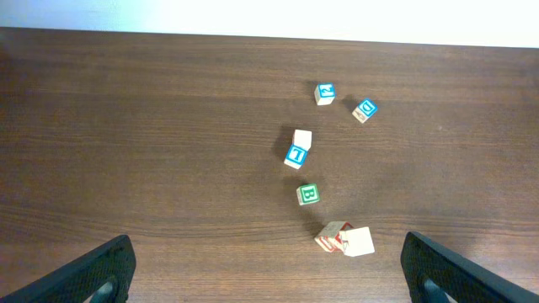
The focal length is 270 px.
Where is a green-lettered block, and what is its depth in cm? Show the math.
Location: (307, 190)
Edge pixels: (297, 196), (318, 191)
Size in the image = √((318 - 297)² + (196 - 191)²) = 22 px
True size ≈ 3.6 cm
Distance from the camera = focal length · true size / size in the image = 270 · 3.6 / 22 = 44.2 cm
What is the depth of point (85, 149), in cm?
49.5
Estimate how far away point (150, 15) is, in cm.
53.4
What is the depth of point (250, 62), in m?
0.573
